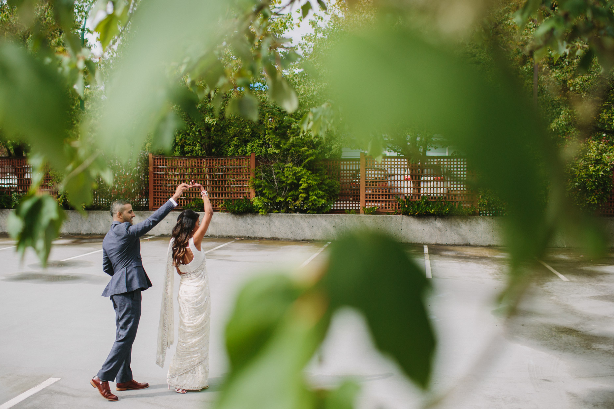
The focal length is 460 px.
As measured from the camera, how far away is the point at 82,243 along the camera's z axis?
966 centimetres

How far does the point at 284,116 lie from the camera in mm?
2967

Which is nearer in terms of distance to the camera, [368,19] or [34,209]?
[368,19]

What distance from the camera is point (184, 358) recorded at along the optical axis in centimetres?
349

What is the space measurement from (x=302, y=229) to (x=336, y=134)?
32.3 feet

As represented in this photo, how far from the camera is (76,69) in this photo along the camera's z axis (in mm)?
329

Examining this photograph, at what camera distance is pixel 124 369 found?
137 inches

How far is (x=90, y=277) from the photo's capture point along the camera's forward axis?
662 cm

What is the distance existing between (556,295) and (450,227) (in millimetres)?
7772

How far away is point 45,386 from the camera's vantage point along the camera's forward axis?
3.42m

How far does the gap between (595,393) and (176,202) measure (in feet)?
11.3

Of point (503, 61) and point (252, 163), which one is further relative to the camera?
point (252, 163)

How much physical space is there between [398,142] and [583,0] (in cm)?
42

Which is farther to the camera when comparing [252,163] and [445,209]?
[252,163]

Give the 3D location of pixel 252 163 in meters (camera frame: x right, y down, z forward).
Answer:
(-1.23, -0.93, 10.34)

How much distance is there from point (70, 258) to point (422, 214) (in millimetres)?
6600

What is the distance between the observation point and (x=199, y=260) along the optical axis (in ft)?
12.4

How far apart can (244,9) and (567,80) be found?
0.24m

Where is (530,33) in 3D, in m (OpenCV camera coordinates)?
(0.14, -0.11, 0.29)

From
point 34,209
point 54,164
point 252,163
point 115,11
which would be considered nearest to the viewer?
point 54,164

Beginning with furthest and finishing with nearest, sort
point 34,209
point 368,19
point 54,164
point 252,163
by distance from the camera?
point 252,163 > point 34,209 > point 54,164 > point 368,19

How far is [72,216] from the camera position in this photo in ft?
35.2

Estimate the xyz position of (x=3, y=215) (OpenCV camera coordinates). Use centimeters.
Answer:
(-723, 25, 1092)
